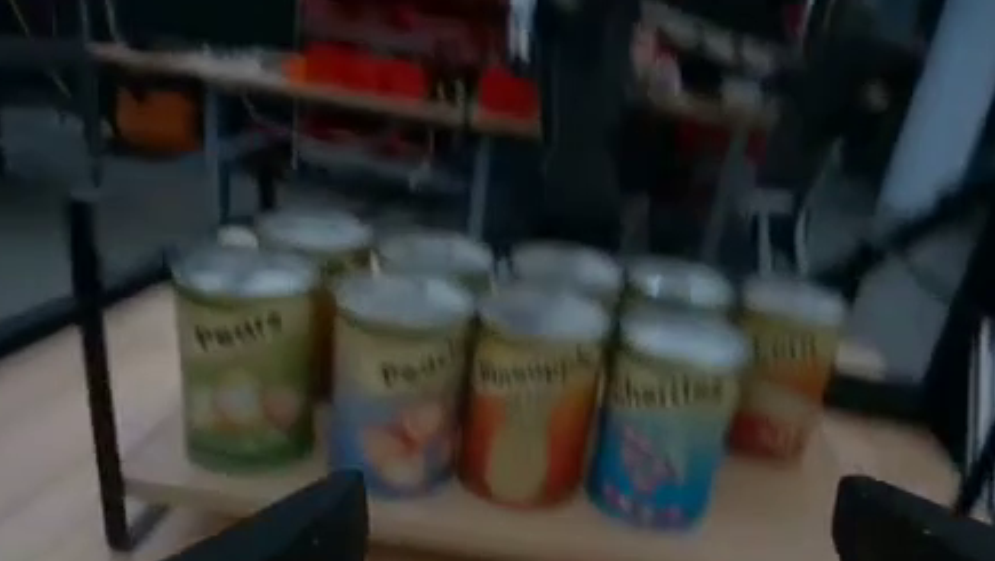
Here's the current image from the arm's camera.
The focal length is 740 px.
The along-axis distance from the fingertips to the round shiny-topped can at (x=671, y=399) works out to 23.8 centimetres.
The round shiny-topped can at (x=671, y=399) lies to the gripper's right.
Relative to the gripper, the corn can at (x=792, y=319) is on the right.
The distance between the camera and the corn can at (x=792, y=319) comes out to 42.8 centimetres.
